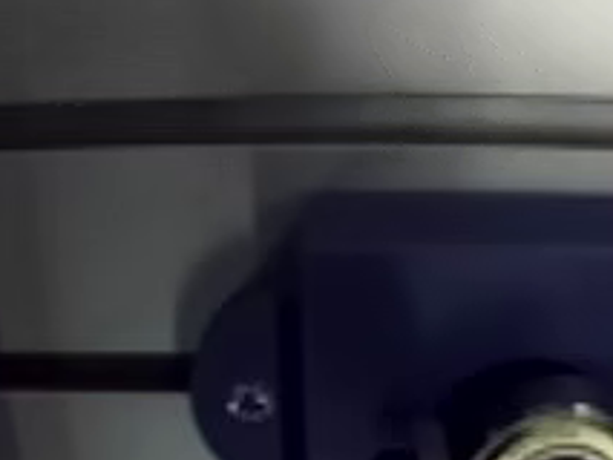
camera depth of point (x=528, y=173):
7.5 in.
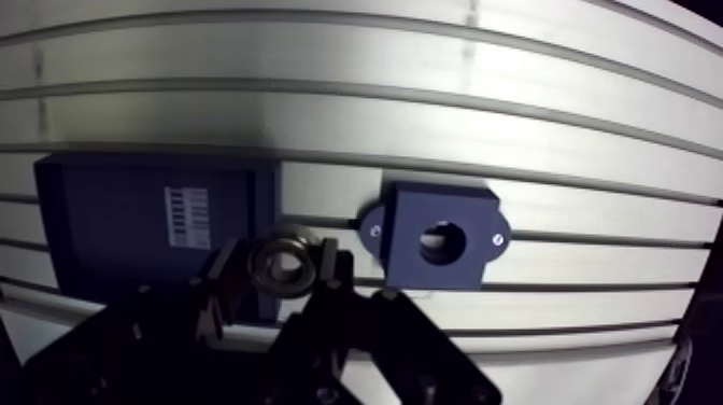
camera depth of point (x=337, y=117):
11.1 in.
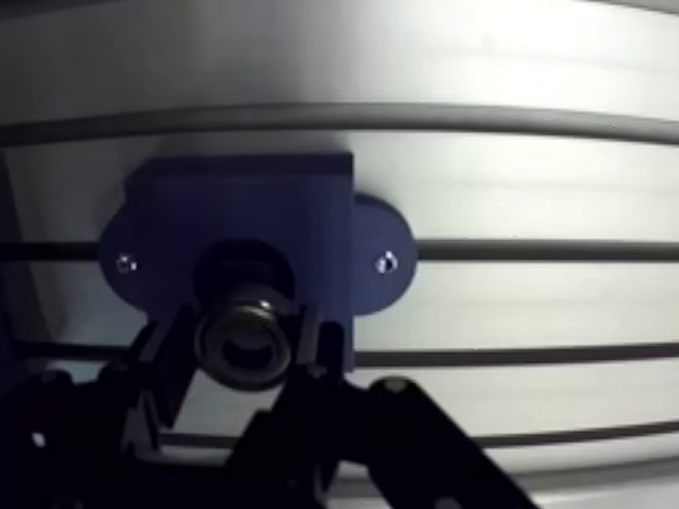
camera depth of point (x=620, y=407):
9.8 in.
